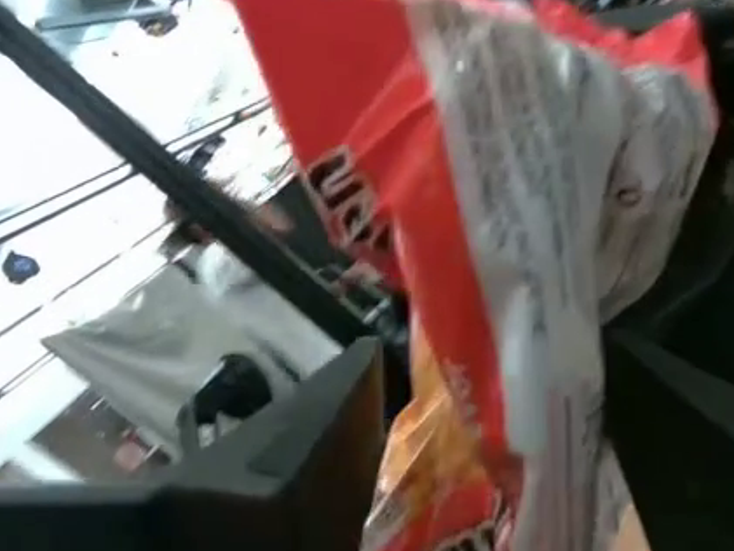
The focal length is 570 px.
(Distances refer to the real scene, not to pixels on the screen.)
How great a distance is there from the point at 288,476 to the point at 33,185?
3936mm

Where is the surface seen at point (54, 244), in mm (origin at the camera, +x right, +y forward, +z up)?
(-1842, 3601, 186)

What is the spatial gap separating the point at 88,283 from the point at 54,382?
61.4 cm

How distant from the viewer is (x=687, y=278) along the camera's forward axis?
12.6 centimetres

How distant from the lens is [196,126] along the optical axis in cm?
394.3

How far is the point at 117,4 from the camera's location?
10.276 ft

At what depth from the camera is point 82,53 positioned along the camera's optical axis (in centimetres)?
317.3

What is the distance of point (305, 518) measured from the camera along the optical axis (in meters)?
0.06

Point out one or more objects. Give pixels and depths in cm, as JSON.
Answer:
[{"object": "packet", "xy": [509, 178], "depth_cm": 8.9}]

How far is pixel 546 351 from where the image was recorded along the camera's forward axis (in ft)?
0.29

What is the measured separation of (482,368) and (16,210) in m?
3.89

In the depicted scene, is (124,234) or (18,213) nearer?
(18,213)

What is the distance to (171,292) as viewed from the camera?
2203mm

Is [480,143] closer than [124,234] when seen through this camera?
Yes

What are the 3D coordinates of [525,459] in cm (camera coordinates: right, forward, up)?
(2.6, 9.0, -3.0)

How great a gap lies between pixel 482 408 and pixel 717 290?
0.08m

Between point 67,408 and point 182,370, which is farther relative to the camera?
point 67,408

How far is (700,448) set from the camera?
2.67 inches
